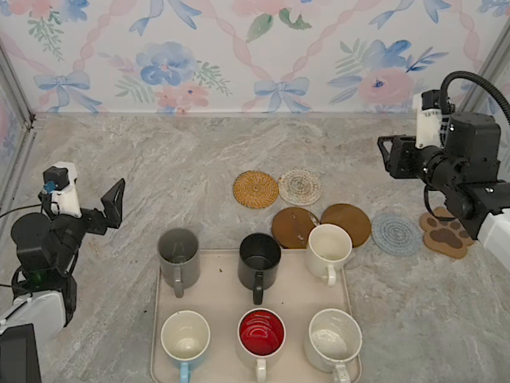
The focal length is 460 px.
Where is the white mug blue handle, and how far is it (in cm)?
(185, 336), 84.7 cm
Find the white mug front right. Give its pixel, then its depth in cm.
(334, 336), 85.2 cm
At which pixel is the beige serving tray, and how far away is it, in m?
(297, 294), 0.925 m
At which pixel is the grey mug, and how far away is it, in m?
(178, 248), 0.878 m
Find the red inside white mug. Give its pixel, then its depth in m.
(262, 331), 0.853 m
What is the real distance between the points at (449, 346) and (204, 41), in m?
0.82
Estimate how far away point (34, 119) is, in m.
1.25
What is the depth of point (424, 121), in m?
0.73
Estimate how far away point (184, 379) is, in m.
0.73
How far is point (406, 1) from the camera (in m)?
1.01
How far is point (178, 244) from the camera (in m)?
0.87
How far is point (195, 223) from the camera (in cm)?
102.6
